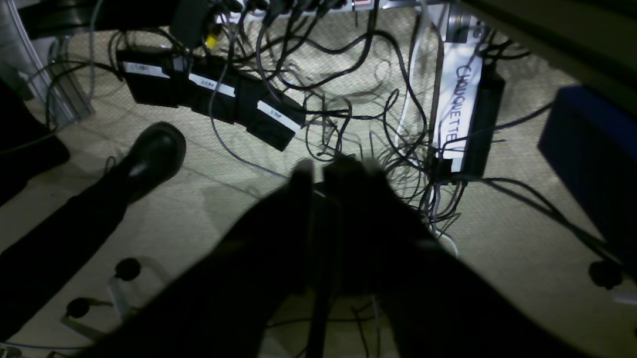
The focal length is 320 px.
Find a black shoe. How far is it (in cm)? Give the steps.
Location: (152, 154)
Edge pixels: (126, 175), (183, 136)
Apparent size = √((183 - 126)² + (175 - 136)²) = 69 px
True size ≈ 16.3 cm
Depth = focal length × true size / apparent size = 320 × 16.3 / 69 = 75.6 cm
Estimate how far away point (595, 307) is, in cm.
102.9
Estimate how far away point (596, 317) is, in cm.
105.5
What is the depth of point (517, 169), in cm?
76.8
